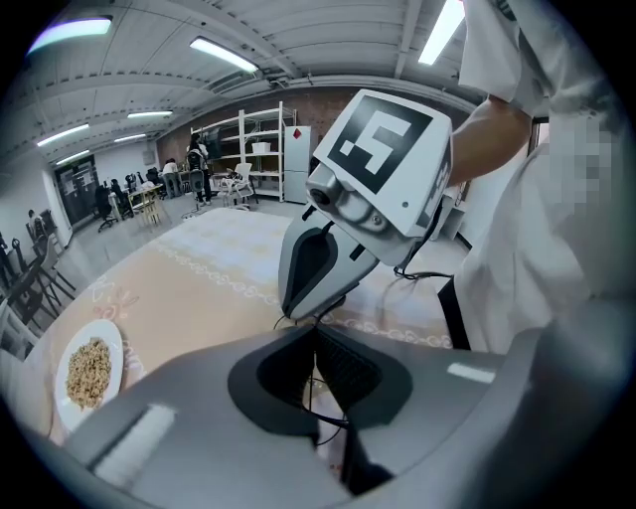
How much depth separates the spot at pixel [223, 275] from the spot at pixel [189, 163], in m? Return JSON.
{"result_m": 2.296}
Could you estimate how far the spot at pixel [266, 164] is from the camera, in m? Return JSON.
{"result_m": 3.010}
For this image, is the camera closer to the spot at pixel [389, 257] or not, when compared with the spot at pixel [198, 288]? Return JSON.
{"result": true}
Which is nearer to the camera, would you say: the spot at pixel [341, 158] or the spot at pixel [205, 287]? Return JSON.
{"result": "spot at pixel [341, 158]"}
what is distance between the spot at pixel [198, 288] and the spot at pixel [223, 275]
(in m) Return JSON.
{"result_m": 0.041}
Estimate, in the real 3D scene, the distance from the spot at pixel [189, 163] to the spot at pixel [389, 257]. (in m) Return JSON.
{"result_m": 4.174}
Could you work out the distance between the spot at pixel [205, 287] and the spot at pixel [266, 164], in m? Return JSON.
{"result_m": 3.562}
